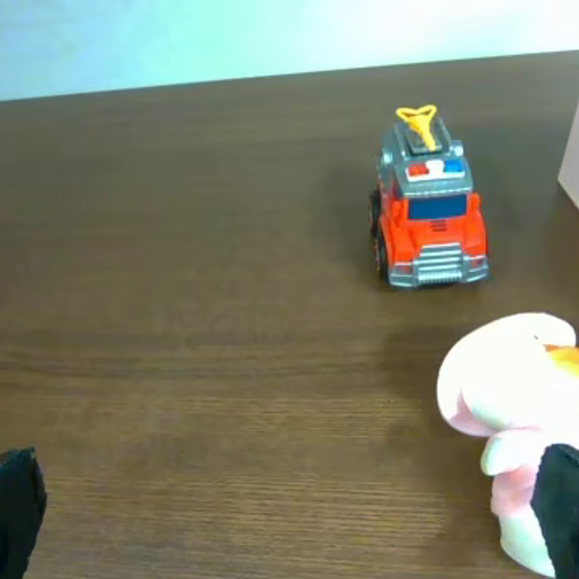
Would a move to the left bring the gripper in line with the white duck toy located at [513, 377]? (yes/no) no
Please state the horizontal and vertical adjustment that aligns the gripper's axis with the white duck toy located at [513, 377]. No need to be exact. Right 9 centimeters and down 5 centimeters.
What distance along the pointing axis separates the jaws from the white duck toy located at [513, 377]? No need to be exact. About 11 centimeters.
